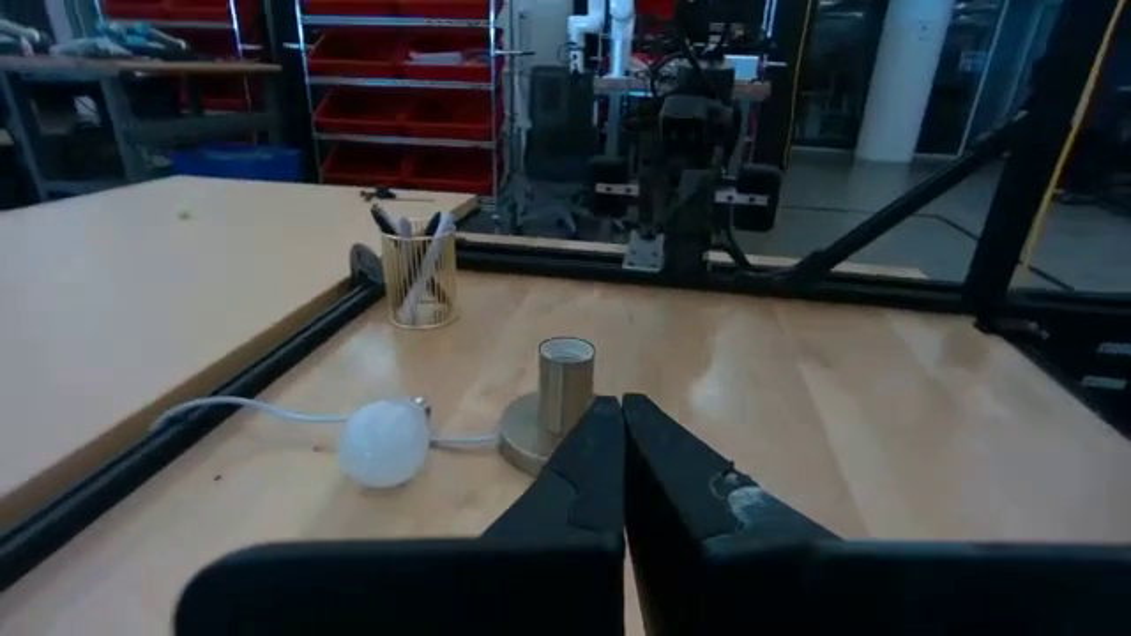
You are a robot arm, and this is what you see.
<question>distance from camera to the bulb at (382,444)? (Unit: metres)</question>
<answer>0.370 metres.</answer>
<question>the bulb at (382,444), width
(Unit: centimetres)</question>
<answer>5.8 centimetres.</answer>
